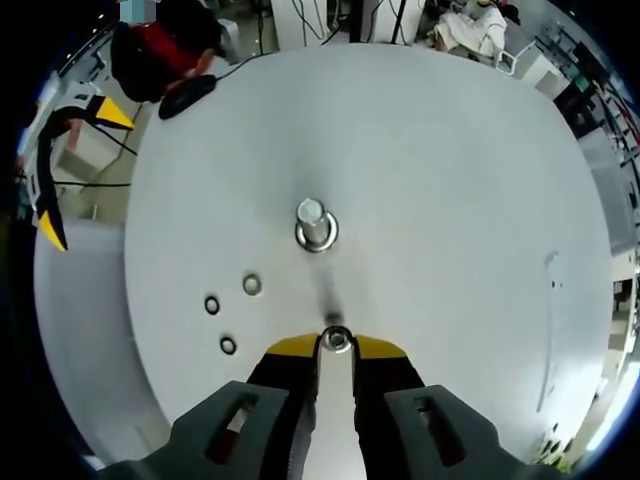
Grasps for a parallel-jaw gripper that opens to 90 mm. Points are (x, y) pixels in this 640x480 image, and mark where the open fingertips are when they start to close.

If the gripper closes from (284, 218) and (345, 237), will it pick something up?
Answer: Yes

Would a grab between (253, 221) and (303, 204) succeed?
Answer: No

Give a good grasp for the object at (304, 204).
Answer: [[287, 234], [342, 220]]

